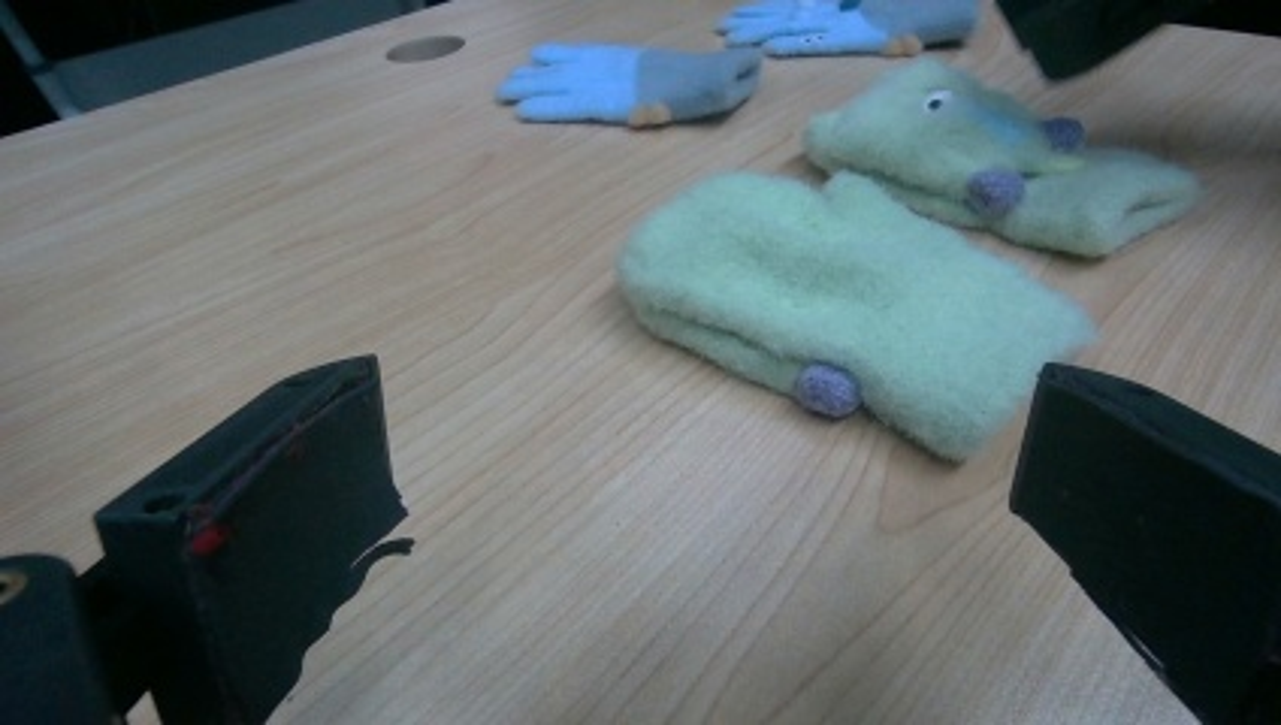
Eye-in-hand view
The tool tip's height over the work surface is 4.2 centimeters.
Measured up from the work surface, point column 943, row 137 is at 2.4 centimeters.
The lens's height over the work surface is 12.5 centimeters.
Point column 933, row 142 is 2.3 centimeters above the work surface.
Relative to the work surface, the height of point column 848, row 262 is 2.2 centimeters.
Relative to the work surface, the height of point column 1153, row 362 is 0.0 centimeters.
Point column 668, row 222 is 2.7 centimeters above the work surface.
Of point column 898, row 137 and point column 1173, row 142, point column 1173, row 142 is lower.
